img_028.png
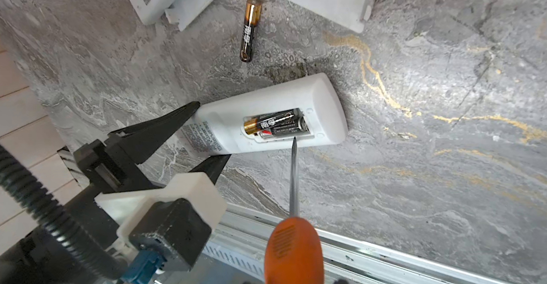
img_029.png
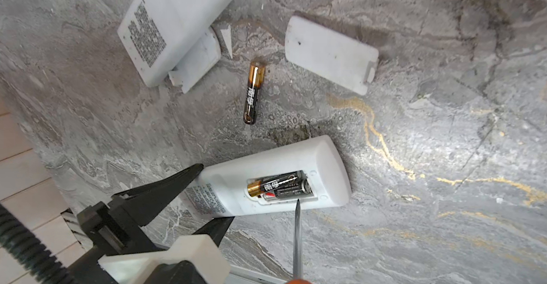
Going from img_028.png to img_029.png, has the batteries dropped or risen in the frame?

dropped

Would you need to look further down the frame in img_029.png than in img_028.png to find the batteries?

yes

